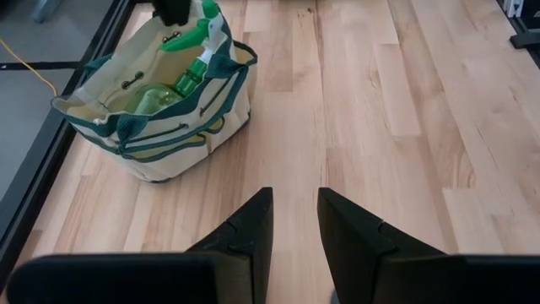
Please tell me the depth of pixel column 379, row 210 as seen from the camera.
Looks like 33.1cm.
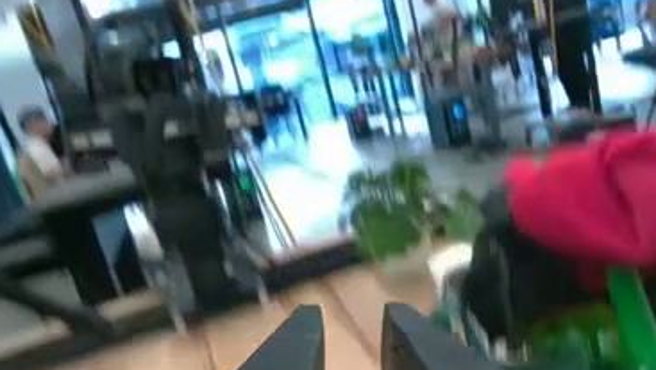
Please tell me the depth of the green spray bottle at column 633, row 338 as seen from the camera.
Looks like 20.3cm.
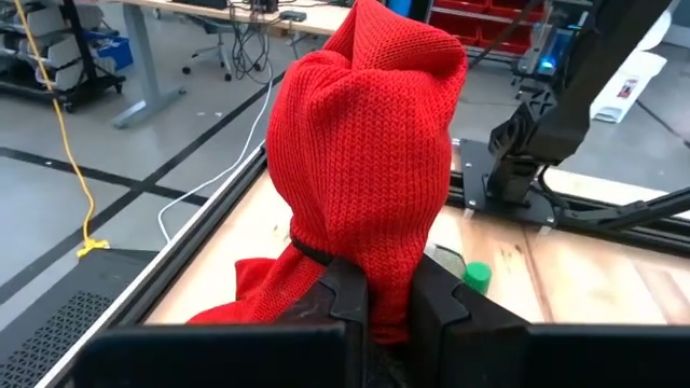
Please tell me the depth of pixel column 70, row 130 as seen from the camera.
Looks like 210.6cm.
